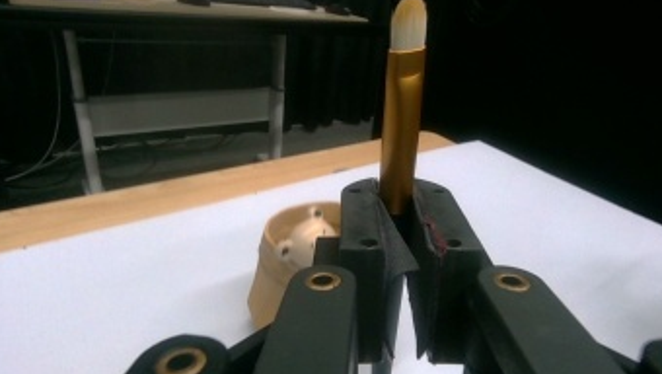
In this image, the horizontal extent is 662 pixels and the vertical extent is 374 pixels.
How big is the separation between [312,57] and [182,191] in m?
2.003

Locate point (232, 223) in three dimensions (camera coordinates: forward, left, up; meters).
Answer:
(0.400, 0.091, -0.034)

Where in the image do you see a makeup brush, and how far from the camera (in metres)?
(402, 108), 0.093 metres

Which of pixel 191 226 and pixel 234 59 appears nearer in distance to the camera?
pixel 191 226

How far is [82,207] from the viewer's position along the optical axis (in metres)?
0.432

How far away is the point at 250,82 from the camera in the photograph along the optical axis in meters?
1.829

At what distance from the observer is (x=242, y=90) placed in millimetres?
1819

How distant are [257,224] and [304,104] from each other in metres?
2.124

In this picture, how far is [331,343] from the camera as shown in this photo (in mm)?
56

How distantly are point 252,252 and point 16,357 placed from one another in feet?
0.549

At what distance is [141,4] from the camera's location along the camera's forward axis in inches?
42.12

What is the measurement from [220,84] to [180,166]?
18.07 inches

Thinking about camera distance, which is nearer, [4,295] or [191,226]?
[4,295]

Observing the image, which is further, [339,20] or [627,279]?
[339,20]

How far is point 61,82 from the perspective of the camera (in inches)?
63.14

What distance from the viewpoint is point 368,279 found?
3.06 inches

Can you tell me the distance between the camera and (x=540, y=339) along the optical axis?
0.056 metres

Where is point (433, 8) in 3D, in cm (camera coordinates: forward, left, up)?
(145.8, -35.5, 61.7)
